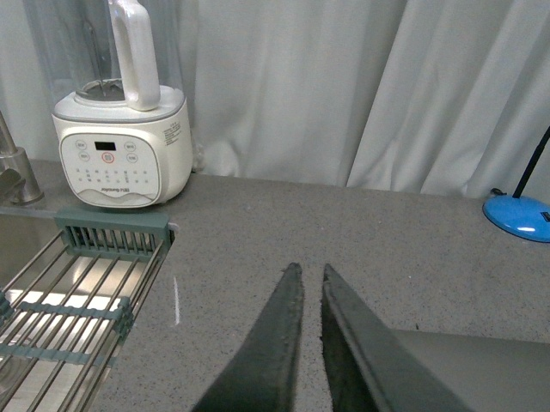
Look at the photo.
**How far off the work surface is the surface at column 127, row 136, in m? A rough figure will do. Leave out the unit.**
0.15

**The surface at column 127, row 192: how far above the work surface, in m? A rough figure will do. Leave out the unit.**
0.05

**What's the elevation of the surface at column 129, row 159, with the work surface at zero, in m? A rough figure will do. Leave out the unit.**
0.11

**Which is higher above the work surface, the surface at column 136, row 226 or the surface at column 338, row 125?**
surface at column 338, row 125

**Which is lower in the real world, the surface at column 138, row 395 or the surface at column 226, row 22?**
surface at column 138, row 395

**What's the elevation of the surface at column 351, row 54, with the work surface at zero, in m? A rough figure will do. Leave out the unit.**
0.26

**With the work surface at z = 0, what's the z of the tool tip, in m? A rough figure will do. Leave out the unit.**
0.28

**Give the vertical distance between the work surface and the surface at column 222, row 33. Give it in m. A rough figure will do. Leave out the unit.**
0.28

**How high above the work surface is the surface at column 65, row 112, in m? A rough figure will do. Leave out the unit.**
0.17

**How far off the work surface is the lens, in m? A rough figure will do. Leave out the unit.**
0.36

